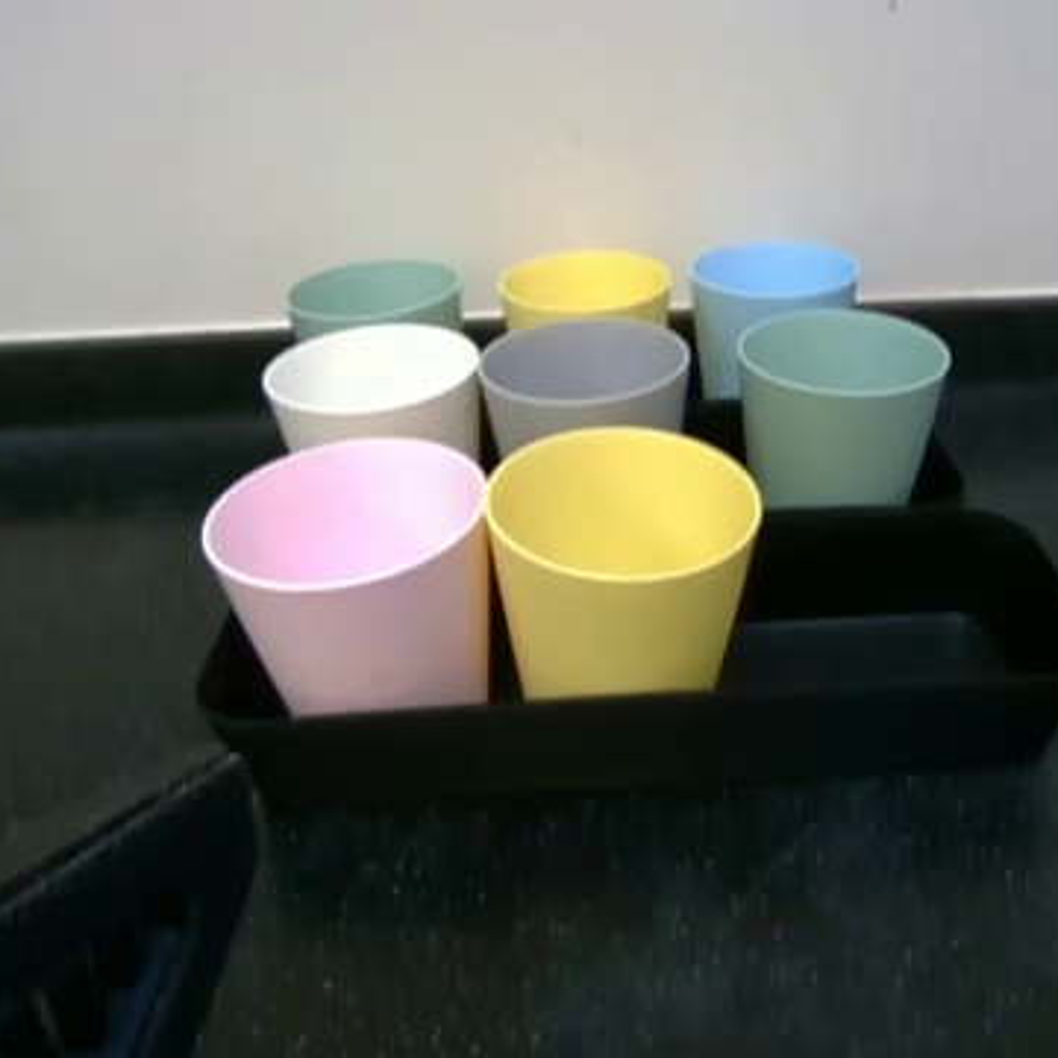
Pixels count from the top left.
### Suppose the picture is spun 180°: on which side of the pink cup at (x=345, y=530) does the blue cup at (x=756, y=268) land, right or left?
left

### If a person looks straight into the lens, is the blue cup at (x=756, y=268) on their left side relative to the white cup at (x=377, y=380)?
yes

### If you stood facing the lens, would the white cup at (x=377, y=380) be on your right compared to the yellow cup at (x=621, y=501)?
yes

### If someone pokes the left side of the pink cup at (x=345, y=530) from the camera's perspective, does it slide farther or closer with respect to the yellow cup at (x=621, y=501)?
closer

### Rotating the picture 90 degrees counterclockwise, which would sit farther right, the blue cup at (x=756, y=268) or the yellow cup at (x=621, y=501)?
the yellow cup

